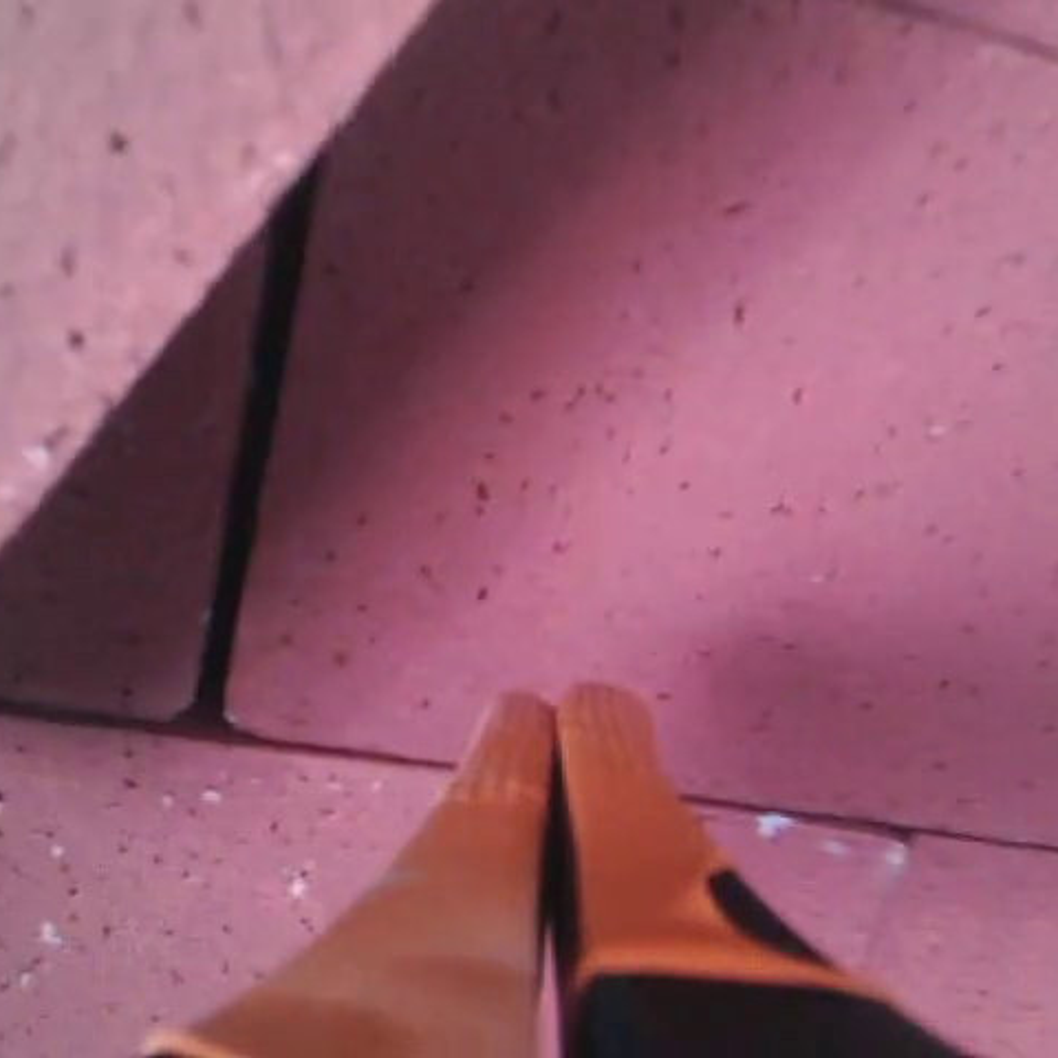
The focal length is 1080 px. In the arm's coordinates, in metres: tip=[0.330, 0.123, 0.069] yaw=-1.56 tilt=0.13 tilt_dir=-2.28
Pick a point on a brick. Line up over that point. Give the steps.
Brick: at (801, 380)
Spot straight below the gripper: (533, 592)
Offset right in the image ≈ 0.036 m
Offset up in the image ≈ 0.031 m
Image right, in the arm's axes = (cos(yaw), sin(yaw)) = (cos(-1.56), sin(-1.56)) = (0.011, -1.000)
Image up, in the arm's axes = (-sin(yaw), cos(yaw)) = (1.000, 0.011)
Move = offset right × image right + offset up × image up = 0.036 × (0.011, -1.000) + 0.031 × (1.000, 0.011) = (0.031, -0.036) m
New position = tip + move = (0.330, 0.123) + (0.031, -0.036) = (0.361, 0.087) m
Length of the move = √(0.031² + (-0.036)²) = 0.048 m
Lined up before moving (within 0.02 m)? 0.048 ≥ 0.02, so no
